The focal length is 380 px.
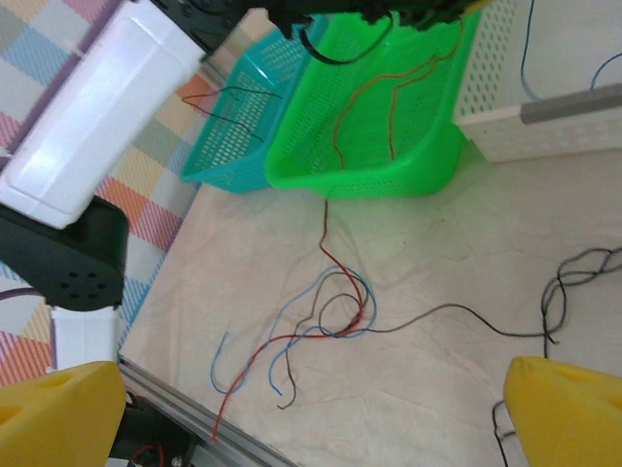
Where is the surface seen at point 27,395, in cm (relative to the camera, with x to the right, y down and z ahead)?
(-5.5, 3.1, 7.4)

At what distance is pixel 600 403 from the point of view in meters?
0.07

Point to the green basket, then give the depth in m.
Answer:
[369,179], 0.379 m

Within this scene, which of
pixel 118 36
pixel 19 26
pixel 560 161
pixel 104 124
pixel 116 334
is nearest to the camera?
pixel 118 36

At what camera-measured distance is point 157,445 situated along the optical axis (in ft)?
1.70

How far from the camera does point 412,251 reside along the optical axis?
0.41 m

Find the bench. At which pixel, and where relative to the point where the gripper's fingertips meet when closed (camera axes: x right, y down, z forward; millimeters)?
[437, 390], offset (112, 100, 236)

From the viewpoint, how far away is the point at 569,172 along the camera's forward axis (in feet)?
1.13

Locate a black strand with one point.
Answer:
[476,316]

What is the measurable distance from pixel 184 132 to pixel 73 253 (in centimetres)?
70.9

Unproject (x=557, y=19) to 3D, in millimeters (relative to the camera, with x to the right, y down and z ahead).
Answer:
(285, -244, 431)

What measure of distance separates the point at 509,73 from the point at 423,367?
0.34 m

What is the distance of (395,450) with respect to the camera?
1.074 ft

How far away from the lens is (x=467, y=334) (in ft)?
1.10

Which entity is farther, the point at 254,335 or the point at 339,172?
the point at 254,335

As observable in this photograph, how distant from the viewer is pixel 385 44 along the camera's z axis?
0.63 metres

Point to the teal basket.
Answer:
[228,161]

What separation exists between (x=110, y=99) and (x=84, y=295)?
6.53 inches

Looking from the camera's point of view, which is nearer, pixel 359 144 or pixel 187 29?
pixel 187 29

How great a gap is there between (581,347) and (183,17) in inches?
14.05

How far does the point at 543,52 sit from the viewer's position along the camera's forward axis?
42.2 centimetres
